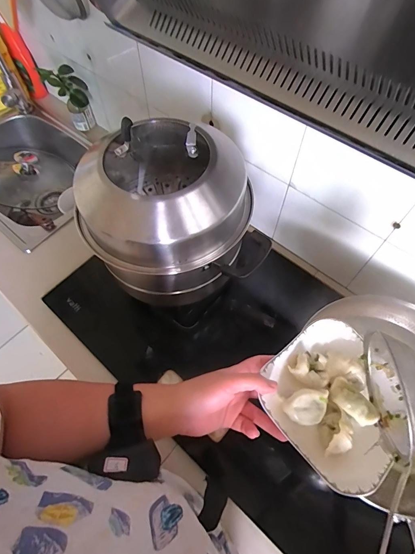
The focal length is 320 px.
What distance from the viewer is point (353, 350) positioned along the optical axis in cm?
41.5

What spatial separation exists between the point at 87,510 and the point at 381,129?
1.400 feet

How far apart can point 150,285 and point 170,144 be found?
27.0 cm

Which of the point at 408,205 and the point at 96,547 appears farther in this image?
the point at 408,205

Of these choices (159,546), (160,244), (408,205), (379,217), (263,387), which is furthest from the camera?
(379,217)

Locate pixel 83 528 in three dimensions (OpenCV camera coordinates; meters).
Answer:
(-0.084, 0.171, 0.223)

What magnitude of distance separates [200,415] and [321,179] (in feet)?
1.44

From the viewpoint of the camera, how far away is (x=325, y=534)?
705 mm

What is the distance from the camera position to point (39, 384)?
1.200ft

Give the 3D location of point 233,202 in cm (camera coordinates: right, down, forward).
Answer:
(3.7, -10.7, 45.9)

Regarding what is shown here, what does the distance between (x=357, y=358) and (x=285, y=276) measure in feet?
1.20

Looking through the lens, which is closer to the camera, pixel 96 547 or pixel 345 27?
pixel 96 547

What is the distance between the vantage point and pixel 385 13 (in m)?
0.45

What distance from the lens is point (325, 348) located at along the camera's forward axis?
43.3 centimetres

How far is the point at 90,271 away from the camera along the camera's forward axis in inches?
29.01

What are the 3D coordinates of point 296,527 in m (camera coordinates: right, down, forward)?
(0.196, 0.551, 0.729)

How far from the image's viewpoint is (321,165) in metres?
0.55

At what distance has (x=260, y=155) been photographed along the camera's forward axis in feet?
2.11

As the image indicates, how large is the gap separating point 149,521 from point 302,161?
21.60 inches

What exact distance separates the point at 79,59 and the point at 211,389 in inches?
39.55

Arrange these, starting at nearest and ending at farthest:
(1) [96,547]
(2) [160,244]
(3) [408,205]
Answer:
(1) [96,547]
(2) [160,244]
(3) [408,205]

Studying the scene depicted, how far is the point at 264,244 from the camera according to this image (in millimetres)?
506

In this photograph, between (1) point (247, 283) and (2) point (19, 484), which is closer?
(2) point (19, 484)
